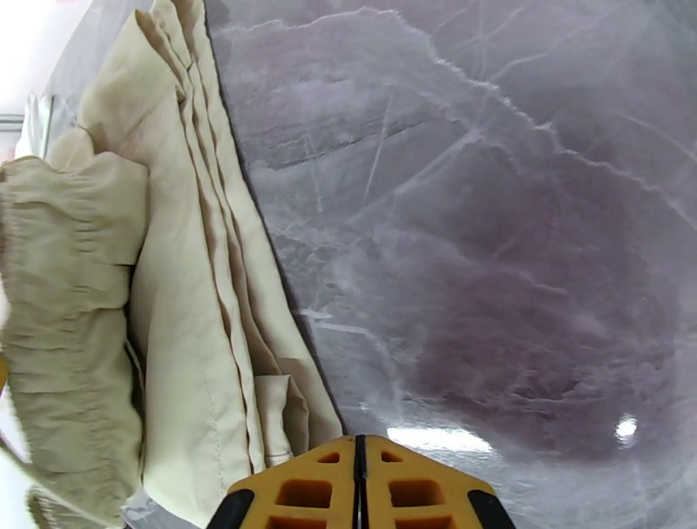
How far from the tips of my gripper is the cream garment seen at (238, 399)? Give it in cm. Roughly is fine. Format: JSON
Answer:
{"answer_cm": 6}
